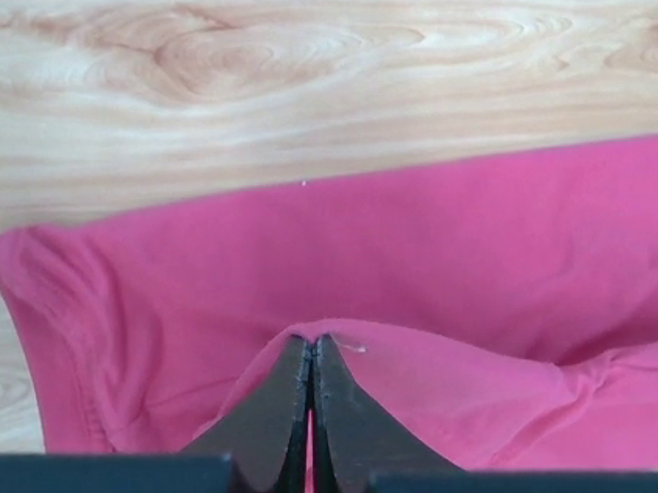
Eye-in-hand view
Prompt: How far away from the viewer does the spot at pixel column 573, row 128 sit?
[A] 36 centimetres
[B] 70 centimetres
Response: [A]

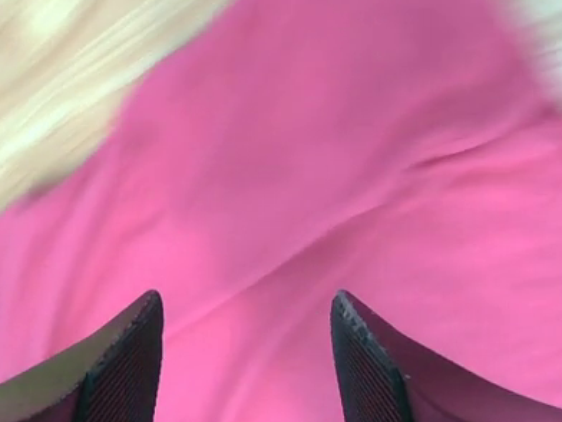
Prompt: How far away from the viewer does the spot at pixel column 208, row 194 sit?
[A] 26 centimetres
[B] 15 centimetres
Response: [A]

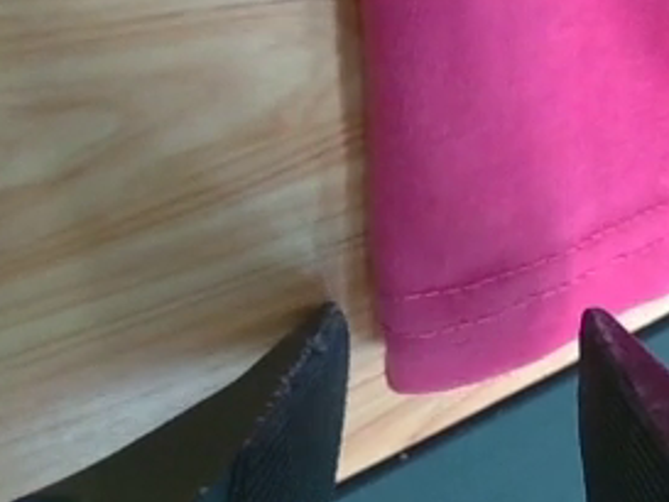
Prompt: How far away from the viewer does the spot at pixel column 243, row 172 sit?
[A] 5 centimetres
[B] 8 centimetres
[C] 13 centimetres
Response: [C]

